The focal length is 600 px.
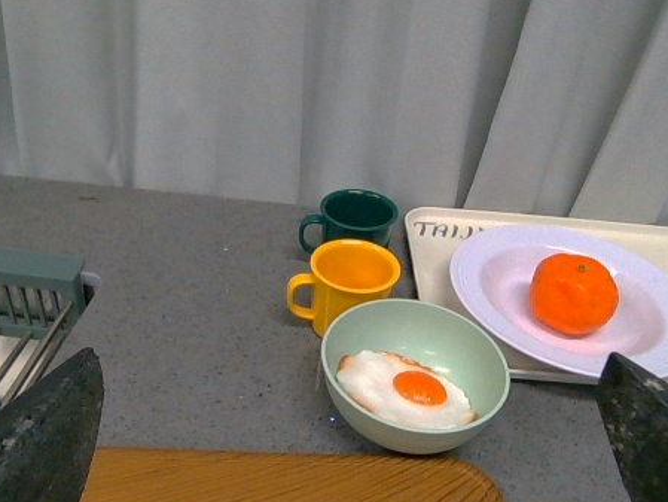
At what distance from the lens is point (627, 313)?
0.596 metres

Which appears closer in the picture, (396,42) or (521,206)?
(396,42)

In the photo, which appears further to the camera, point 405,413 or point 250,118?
point 250,118

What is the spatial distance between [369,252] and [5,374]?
36.1cm

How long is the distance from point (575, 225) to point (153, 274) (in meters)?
0.485

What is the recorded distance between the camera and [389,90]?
0.655 m

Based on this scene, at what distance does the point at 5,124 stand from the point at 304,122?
1.224ft

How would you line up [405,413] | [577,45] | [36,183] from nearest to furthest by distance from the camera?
1. [405,413]
2. [577,45]
3. [36,183]

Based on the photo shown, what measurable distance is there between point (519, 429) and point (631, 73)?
398mm

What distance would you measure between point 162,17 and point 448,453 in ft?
1.664

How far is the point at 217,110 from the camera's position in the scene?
66.8 cm

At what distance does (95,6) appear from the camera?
0.619 metres

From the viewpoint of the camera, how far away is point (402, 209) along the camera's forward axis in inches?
28.56

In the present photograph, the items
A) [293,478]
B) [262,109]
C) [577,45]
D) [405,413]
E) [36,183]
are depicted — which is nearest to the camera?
[293,478]

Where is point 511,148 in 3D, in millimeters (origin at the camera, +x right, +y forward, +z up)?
(195, 673, 113)

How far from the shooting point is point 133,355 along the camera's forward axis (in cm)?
48.2

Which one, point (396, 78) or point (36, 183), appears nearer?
point (396, 78)

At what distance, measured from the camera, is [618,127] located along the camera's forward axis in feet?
2.119

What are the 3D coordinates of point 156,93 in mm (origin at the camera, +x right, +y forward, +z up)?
(-201, 664, 179)

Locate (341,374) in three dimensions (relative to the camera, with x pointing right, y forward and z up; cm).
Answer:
(0.5, 45.0, -9.4)

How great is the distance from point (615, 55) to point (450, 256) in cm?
26.4

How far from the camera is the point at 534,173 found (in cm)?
69.2

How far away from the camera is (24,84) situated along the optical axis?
648mm
